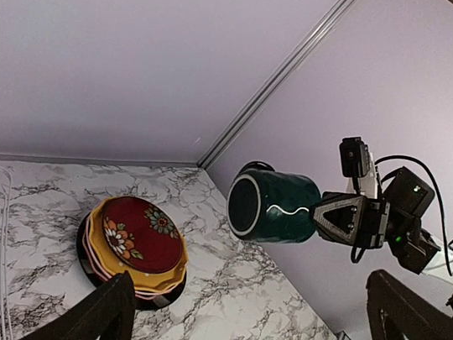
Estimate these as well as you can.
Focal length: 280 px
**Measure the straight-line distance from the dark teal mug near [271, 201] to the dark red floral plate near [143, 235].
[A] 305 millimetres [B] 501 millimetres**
A

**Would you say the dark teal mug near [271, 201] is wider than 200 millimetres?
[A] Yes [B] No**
B

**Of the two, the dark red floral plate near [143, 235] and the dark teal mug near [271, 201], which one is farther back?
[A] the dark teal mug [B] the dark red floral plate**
B

